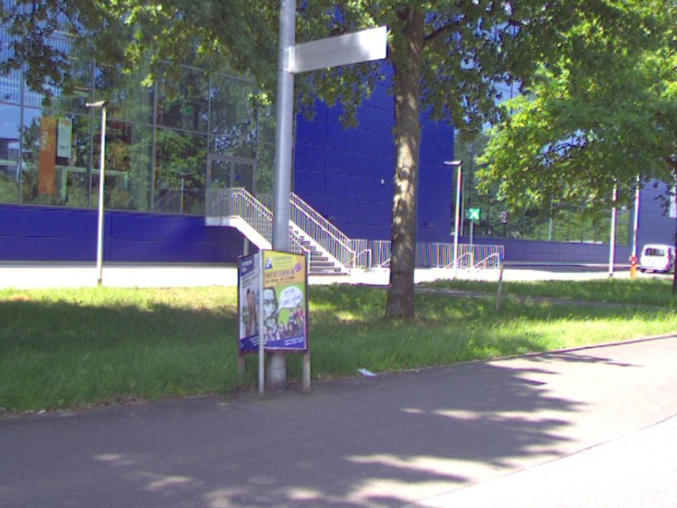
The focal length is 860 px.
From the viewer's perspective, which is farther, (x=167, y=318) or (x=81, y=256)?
(x=81, y=256)

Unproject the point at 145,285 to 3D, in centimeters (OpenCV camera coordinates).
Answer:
(-437, 68, 1909)

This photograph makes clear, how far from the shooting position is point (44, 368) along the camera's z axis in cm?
760

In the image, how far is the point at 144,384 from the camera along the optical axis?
7277mm

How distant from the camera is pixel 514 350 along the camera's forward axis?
38.2 ft

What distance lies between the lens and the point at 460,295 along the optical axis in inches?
905

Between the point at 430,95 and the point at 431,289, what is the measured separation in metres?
6.85

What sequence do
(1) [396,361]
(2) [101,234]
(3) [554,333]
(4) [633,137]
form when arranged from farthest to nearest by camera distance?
(2) [101,234] > (4) [633,137] > (3) [554,333] > (1) [396,361]

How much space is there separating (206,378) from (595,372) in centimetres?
471

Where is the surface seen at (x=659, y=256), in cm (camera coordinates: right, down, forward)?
(1990, 17, 5916)

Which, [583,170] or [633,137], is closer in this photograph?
[633,137]

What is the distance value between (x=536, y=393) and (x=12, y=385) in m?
5.10

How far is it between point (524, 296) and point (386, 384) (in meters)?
13.8

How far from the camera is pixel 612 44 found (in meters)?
17.6

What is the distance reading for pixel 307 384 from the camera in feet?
26.4

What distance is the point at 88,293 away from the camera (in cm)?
1685

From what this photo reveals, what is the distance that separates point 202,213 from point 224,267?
7.94 feet

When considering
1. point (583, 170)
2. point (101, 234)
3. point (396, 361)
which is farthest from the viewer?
point (583, 170)

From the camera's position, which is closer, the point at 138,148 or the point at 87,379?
the point at 87,379

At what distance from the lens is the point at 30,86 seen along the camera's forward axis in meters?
12.9

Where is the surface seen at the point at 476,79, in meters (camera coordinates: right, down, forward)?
(2.64, -3.31, 17.72)

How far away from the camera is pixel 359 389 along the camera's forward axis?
27.4 feet

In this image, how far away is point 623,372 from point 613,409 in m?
1.93
